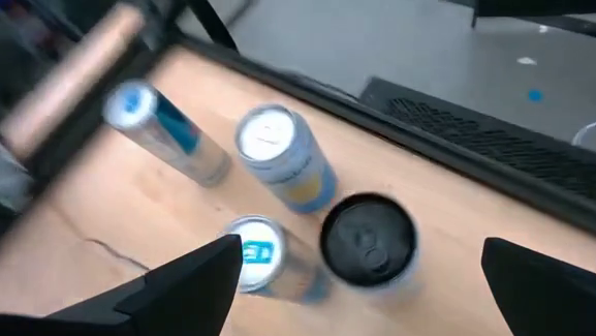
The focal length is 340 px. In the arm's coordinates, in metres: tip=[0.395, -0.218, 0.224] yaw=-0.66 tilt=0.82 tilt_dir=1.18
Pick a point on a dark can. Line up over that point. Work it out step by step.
Dark can: at (369, 238)
Going straight down, the gripper lands at: (393, 279)
Gap right in the image: about -0.011 m
Gap up in the image: about 0.023 m
Image right, in the arm's axes = (cos(yaw), sin(yaw)) = (cos(-0.66), sin(-0.66)) = (0.790, -0.613)
Image up, in the arm's axes = (-sin(yaw), cos(yaw)) = (0.613, 0.790)
Move = gap right * image right + gap up * image up = -0.011 * (0.790, -0.613) + 0.023 * (0.613, 0.790) = (0.005, 0.025) m
Goal = tip + move = (0.395, -0.218) + (0.005, 0.025) = (0.400, -0.193) m
Length of the move = sqrt(0.005^2 + 0.025^2) = 0.025 m
Lined up before the move (within 0.02 m)? 0.025 >= 0.02, so no
